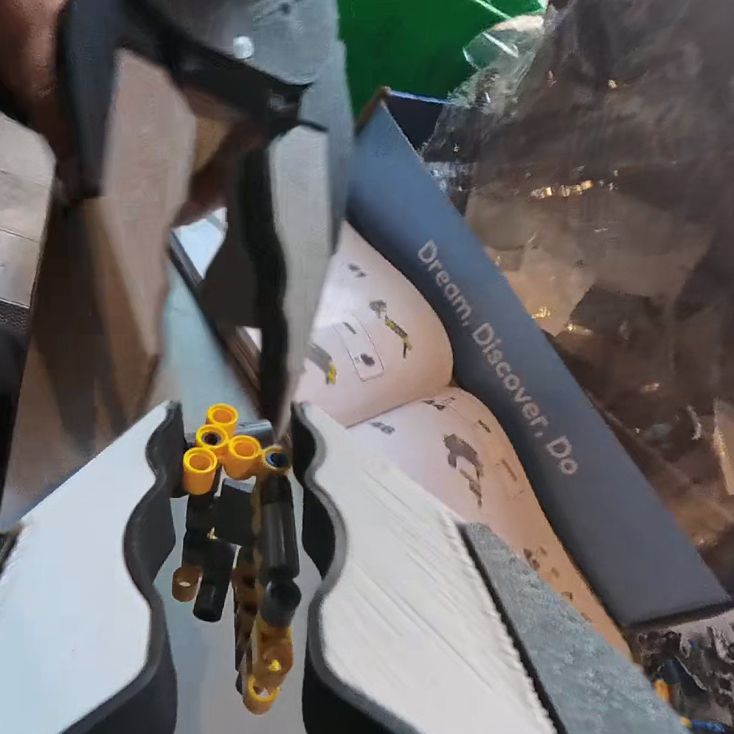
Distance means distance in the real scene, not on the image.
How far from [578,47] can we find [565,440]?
0.632ft

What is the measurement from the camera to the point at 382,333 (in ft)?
1.046

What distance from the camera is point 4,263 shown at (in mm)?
1027

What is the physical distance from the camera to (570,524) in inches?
13.25

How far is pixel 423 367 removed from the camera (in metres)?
0.332

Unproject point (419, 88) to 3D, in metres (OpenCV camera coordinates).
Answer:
(0.026, -0.179, 0.459)

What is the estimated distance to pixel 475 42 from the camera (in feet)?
1.312

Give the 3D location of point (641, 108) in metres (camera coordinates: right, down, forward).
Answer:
(0.125, -0.118, 0.355)

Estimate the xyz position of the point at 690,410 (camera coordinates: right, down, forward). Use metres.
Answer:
(0.148, 0.028, 0.324)

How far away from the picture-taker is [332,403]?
27.8cm

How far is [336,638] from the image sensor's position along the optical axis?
0.072 m

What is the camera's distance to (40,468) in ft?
0.604

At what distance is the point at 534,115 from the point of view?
0.362m
